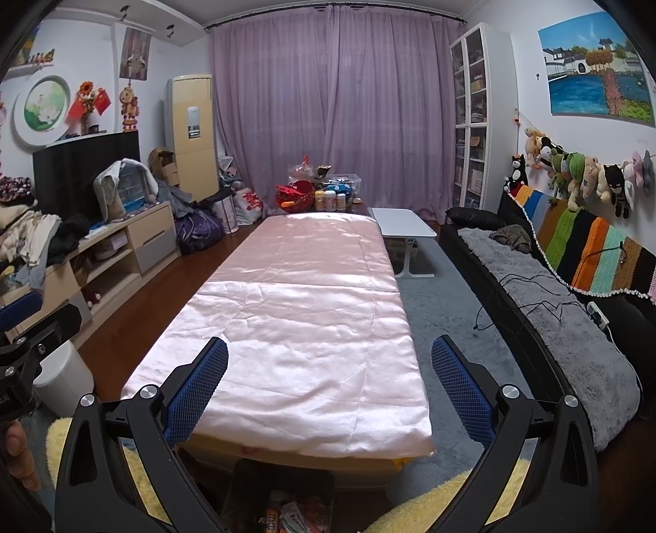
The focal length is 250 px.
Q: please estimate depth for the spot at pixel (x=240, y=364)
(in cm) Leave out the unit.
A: 41.4
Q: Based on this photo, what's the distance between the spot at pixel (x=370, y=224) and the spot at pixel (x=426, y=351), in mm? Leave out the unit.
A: 588
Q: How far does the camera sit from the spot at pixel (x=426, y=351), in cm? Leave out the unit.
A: 91.6
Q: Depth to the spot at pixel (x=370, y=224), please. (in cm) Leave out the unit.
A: 108.3
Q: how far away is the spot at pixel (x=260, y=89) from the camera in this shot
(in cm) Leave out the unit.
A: 206.2
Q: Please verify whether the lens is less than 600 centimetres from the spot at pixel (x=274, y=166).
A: Yes.
